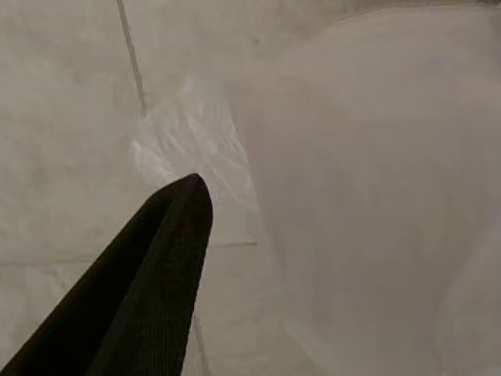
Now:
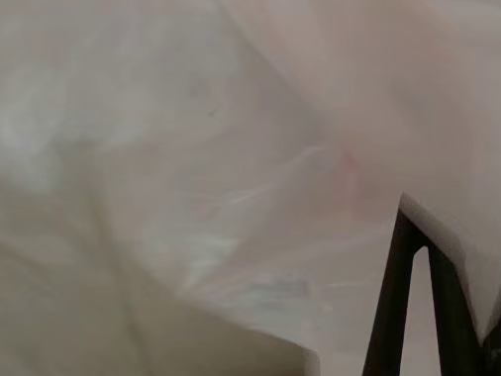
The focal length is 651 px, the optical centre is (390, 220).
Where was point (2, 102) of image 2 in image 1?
[110, 216]
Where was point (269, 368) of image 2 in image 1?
out of view
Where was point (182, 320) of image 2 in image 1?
out of view
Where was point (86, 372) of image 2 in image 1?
out of view
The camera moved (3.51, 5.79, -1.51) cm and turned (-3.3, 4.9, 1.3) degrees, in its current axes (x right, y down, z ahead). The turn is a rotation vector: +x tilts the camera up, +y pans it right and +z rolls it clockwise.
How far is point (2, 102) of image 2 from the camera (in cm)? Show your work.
Match in image 1: (110, 216)
Lens distortion: small
With the camera's turn undone = (110, 216) rotated by (3.3, -4.9, -1.3) degrees = (40, 185)
Disparity in y = 185 - 102 = 83 px
Pixels from centre = 185 - 220 = -35 px
Depth = (focal length * move down - pixels from centre * move ahead) / disparity = (651 * 5.79 - (-35) * (-1.51)) / 83 = (3769.29 - 52.85) / 83 = 3716.44 / 83 = 44.8 cm
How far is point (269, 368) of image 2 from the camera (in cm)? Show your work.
Match in image 1: out of view, so can't triangulate
Depth: about 61.2 cm
